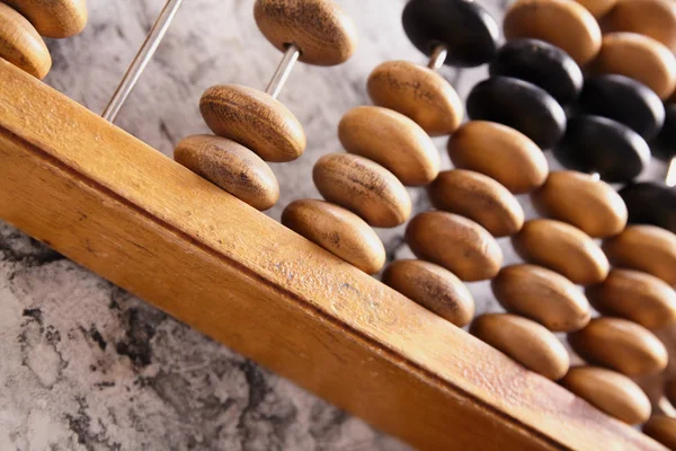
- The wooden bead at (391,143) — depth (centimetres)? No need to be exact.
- Approximately 20 centimetres.
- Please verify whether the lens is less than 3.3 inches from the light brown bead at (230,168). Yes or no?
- no
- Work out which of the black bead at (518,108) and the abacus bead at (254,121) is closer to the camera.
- The abacus bead is nearer the lens.
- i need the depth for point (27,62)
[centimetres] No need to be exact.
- I'd say 18 centimetres.
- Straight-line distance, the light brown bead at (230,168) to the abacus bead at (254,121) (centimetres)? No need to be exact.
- Roughly 1 centimetre in a straight line.
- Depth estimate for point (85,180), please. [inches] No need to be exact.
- Estimated at 7 inches.
